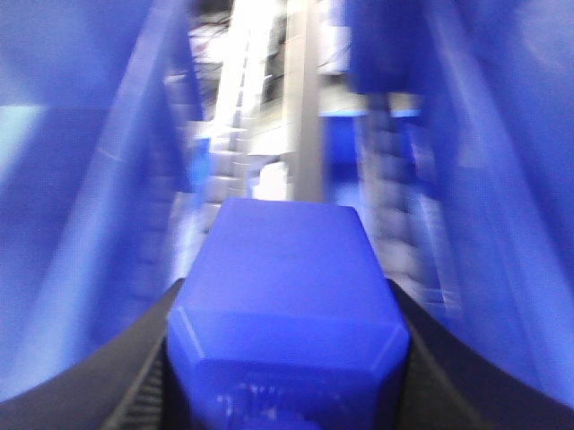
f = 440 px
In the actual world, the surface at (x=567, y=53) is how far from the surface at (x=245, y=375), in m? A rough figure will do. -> 0.26 metres
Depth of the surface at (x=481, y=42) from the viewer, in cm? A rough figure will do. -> 43 centimetres
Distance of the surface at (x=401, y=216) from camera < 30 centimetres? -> No
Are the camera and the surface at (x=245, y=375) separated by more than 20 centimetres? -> No
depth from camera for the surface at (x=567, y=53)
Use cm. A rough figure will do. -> 25 centimetres
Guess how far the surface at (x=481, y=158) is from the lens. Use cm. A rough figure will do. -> 28 centimetres
